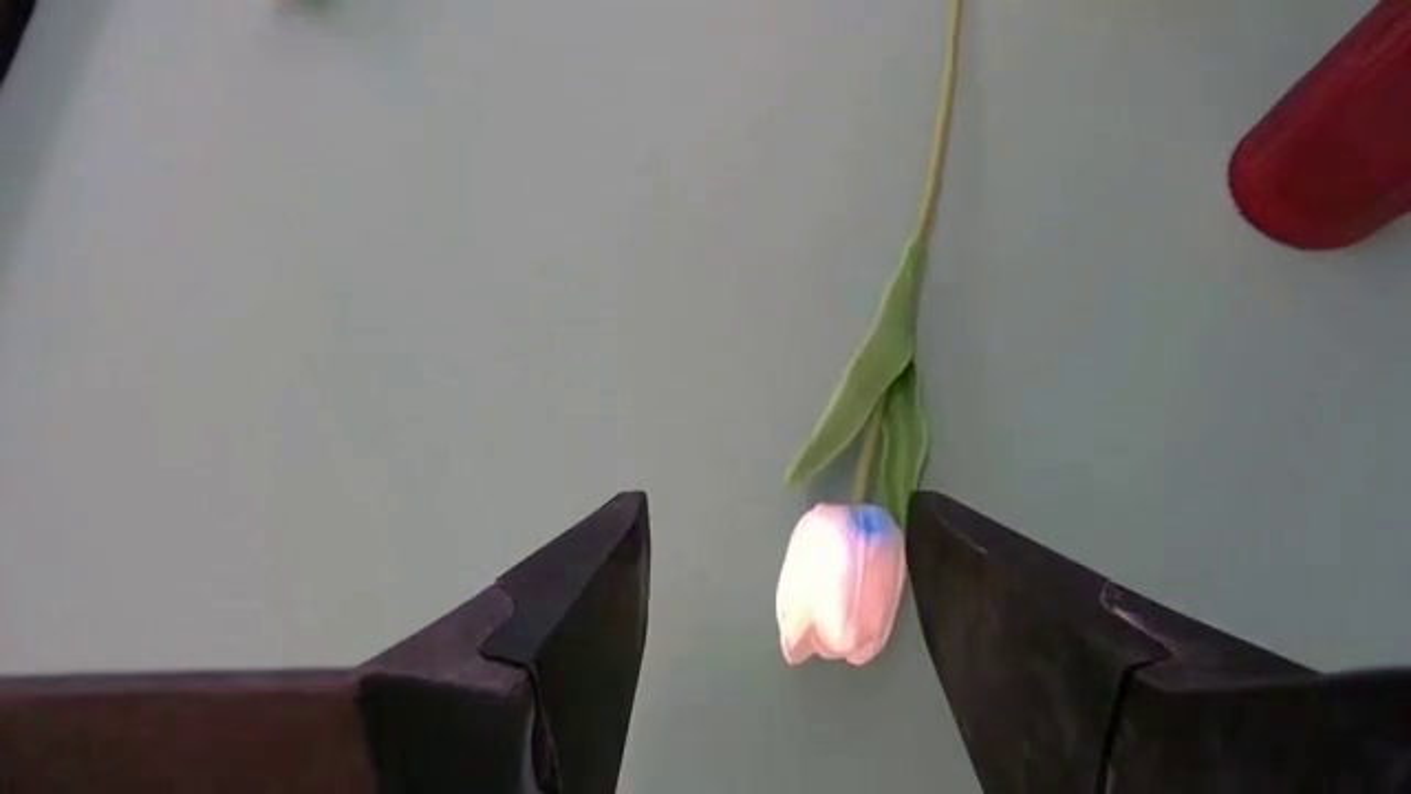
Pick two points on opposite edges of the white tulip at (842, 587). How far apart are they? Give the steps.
True size ≈ 4.4 cm
Opposite edges: (842, 503), (842, 660)
Size in the image = 660 − 503 = 157 px
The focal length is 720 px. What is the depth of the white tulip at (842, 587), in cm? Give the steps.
Depth = focal length × true size ÷ size in the image = 720 × 4.4 ÷ 157 = 20.2 cm
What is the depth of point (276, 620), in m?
0.239
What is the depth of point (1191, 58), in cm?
26.1
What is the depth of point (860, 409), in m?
0.238
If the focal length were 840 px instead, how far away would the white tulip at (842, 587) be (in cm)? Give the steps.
Depth = focal length × true size ÷ size in the image = 840 × 4.4 ÷ 157 = 23.5 cm
